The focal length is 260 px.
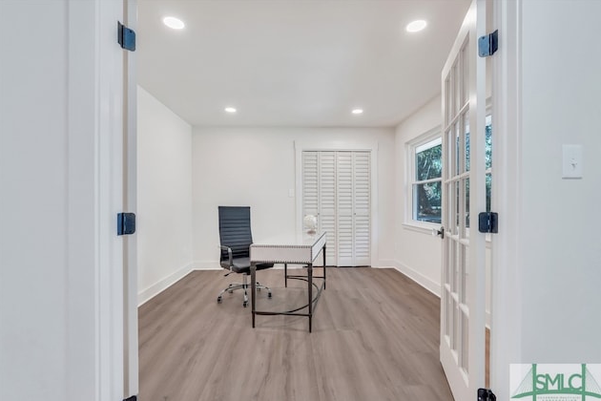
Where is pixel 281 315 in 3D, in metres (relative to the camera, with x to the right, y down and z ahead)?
(-0.19, 1.17, 2.66)

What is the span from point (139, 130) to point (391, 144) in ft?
12.3

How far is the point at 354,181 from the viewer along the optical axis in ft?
15.0

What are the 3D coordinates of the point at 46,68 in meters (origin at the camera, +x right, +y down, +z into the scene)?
(-0.87, -0.45, 0.91)

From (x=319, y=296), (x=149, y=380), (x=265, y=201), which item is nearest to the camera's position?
(x=149, y=380)

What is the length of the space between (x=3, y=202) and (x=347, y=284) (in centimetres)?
341

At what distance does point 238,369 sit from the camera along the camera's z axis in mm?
1775

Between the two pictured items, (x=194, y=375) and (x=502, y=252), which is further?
(x=194, y=375)

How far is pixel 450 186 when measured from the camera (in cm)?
162

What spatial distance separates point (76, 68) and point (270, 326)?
2.26 meters

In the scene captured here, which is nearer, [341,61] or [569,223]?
[569,223]

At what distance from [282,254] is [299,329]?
2.25 ft

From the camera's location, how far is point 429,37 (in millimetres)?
2021

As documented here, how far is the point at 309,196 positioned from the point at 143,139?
8.45 feet

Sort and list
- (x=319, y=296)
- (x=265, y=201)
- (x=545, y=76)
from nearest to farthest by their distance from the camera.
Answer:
(x=545, y=76) → (x=319, y=296) → (x=265, y=201)

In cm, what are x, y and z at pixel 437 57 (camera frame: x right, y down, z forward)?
(121, -126, 230)

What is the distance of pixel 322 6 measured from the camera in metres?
1.72

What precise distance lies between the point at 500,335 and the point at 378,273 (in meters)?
3.33

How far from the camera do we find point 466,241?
135 centimetres

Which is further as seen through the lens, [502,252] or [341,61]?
[341,61]

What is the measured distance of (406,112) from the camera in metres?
3.75

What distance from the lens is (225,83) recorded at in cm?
282

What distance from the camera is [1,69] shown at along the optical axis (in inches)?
35.3
